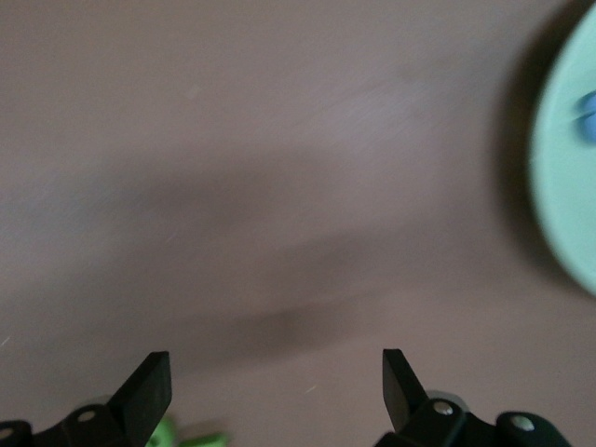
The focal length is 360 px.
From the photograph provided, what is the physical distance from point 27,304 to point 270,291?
143mm

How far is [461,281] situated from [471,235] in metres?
0.029

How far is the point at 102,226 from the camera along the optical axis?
0.203 meters

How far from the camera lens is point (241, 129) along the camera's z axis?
0.643 feet

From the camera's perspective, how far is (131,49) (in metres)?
0.186

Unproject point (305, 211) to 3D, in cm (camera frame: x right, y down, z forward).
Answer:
(0.3, -0.8, 20.6)

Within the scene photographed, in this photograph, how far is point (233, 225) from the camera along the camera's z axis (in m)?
0.206

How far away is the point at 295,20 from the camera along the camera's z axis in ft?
0.612

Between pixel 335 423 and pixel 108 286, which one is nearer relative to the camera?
pixel 108 286

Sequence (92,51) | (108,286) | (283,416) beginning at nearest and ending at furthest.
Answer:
1. (92,51)
2. (108,286)
3. (283,416)

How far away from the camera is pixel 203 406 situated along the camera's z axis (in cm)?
22.8

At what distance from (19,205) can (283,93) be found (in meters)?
0.159

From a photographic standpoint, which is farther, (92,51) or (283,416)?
(283,416)

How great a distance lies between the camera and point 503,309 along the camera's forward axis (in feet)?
0.732

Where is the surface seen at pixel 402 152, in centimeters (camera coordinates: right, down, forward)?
(5.7, -4.1, 20.2)

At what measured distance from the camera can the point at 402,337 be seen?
22.4 centimetres

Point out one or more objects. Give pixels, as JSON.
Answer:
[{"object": "blue letter", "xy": [588, 120]}]

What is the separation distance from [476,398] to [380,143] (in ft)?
0.584
